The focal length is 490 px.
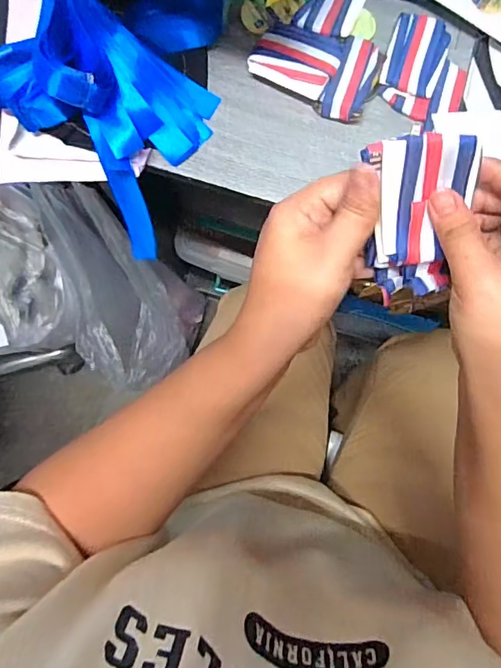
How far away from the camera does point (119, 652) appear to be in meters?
0.23

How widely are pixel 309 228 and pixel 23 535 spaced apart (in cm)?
22.4

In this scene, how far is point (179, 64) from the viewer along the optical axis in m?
0.41

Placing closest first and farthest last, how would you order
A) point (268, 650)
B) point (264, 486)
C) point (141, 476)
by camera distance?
point (268, 650) → point (141, 476) → point (264, 486)

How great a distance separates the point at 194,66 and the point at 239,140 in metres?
0.08

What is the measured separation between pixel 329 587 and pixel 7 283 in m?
0.51

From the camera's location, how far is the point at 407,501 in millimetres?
530

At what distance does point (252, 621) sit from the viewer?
0.27 metres

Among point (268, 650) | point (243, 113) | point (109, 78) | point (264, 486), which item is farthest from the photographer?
point (264, 486)

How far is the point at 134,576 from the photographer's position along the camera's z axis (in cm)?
26.9

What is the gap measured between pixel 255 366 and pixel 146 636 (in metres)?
0.12

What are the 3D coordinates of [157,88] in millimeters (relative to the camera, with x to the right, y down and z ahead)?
(-79, -207, 387)

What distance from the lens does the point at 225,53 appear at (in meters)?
0.42

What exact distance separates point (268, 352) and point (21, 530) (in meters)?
0.16

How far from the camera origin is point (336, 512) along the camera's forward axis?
49.4cm

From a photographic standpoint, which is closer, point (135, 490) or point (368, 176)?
point (368, 176)

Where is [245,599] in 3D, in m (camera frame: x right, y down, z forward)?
(-0.001, 0.130, 0.273)

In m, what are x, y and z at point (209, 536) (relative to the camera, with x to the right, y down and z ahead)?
(-0.023, 0.114, 0.311)

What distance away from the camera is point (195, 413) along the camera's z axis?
0.29 meters

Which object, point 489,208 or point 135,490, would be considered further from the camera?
point 135,490

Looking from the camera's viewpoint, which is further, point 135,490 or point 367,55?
point 367,55

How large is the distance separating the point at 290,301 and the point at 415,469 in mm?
357

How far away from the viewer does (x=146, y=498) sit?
12.07 inches
